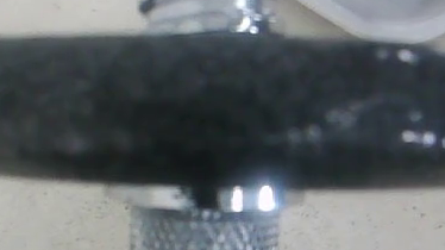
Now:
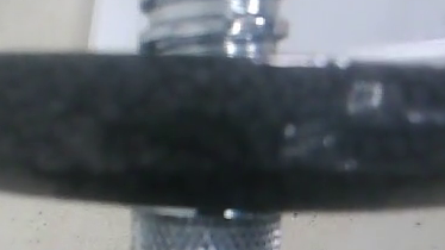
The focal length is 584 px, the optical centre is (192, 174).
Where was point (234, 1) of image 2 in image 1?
moved
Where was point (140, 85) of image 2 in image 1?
moved
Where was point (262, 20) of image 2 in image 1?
moved
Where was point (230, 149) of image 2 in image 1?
moved
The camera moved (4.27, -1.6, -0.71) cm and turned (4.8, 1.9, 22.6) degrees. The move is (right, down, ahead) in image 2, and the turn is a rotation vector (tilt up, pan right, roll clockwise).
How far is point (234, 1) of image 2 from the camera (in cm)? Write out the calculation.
In image 1: it moved, so can't triangulate
Depth by eye ≈ 8.9 cm
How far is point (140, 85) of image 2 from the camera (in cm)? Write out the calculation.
In image 1: it moved, so can't triangulate
Depth by eye ≈ 6.6 cm
